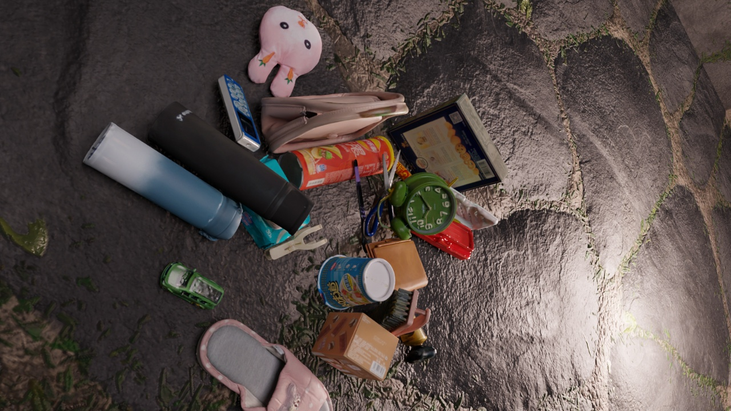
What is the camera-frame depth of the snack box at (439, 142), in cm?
103.4
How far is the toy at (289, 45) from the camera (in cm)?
89.9
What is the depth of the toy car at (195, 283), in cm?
74.2
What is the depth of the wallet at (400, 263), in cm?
97.7
